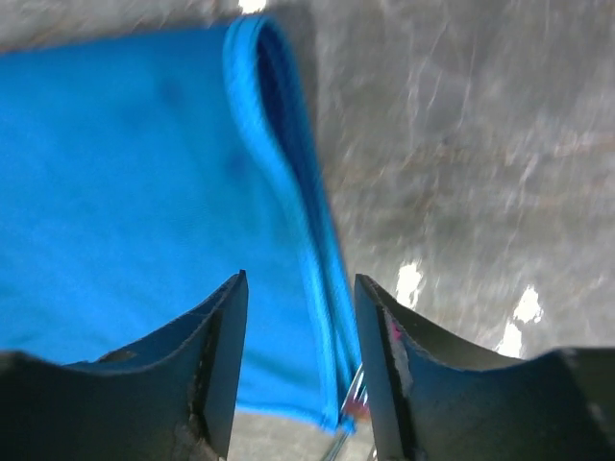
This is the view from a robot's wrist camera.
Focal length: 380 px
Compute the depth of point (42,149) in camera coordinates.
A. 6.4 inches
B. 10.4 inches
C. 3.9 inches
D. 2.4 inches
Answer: A.
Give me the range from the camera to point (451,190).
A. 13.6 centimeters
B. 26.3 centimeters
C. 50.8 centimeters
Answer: A.
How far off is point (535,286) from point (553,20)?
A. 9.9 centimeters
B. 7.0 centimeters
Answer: A.
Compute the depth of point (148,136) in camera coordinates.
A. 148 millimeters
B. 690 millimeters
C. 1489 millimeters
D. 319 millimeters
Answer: A.
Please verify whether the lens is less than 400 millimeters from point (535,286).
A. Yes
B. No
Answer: A.
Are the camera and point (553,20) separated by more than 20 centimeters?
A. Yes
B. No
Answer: B.
